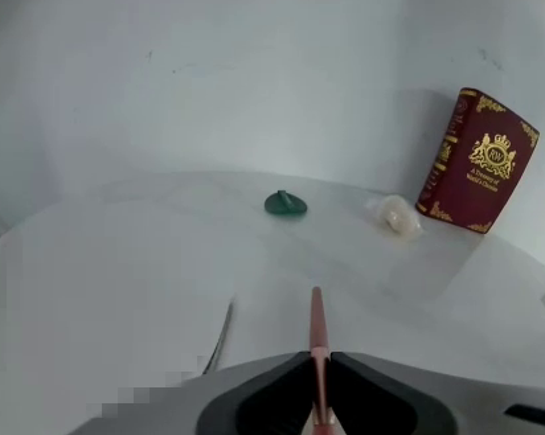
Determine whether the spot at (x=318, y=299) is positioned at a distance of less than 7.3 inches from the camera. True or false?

true

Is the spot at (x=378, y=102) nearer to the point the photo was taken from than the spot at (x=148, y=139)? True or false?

true

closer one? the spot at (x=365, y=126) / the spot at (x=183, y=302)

the spot at (x=183, y=302)

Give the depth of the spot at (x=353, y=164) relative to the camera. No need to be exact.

roughly 13 inches

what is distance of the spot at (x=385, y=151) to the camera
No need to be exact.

roughly 12 inches

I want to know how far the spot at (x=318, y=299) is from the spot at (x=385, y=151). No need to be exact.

roughly 12 inches

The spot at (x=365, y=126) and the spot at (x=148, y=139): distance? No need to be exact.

roughly 16 inches

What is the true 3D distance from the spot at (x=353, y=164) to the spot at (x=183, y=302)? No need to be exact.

roughly 13 inches

